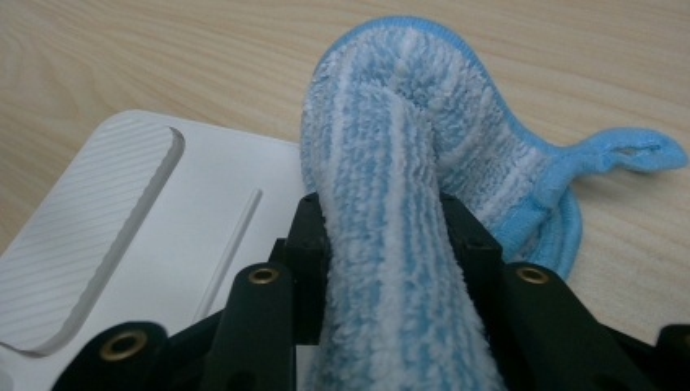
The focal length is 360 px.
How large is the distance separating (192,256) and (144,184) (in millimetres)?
45

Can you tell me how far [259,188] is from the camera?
0.144 meters

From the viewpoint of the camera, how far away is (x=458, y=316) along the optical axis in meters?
0.055

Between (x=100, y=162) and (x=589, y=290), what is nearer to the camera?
(x=589, y=290)

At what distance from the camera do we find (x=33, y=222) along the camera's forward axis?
152 millimetres

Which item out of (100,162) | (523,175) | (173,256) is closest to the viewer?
(523,175)

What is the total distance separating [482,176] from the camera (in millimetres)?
99

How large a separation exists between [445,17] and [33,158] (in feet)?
0.717

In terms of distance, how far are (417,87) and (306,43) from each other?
0.389ft

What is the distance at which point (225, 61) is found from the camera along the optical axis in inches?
7.42

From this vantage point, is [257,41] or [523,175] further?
[257,41]

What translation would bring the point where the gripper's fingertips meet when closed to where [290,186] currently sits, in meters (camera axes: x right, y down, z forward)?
(-0.031, -0.010, 0.030)

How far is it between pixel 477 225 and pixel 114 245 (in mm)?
135

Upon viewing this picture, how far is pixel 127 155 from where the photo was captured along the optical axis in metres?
0.161

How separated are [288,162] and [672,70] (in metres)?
0.164

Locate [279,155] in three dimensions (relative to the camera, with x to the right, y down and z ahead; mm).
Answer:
(-28, -17, 152)

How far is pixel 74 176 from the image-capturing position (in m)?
0.160

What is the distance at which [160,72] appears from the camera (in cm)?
19.2

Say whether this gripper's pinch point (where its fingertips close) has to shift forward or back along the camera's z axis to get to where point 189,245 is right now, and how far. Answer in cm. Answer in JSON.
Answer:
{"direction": "forward", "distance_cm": 2.0}

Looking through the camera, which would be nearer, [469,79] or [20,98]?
[469,79]

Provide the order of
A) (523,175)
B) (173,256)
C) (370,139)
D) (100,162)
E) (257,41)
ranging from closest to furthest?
(370,139), (523,175), (173,256), (100,162), (257,41)

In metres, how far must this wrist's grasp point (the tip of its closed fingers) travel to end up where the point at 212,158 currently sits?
0.083

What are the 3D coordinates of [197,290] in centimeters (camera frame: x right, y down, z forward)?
(-5.1, 3.3, 12.3)

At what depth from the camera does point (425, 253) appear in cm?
6.2

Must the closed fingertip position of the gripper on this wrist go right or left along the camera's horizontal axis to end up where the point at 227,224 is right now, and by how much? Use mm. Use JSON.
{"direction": "left", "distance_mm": 54}

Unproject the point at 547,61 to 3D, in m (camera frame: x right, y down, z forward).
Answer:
(0.091, -0.060, 0.158)
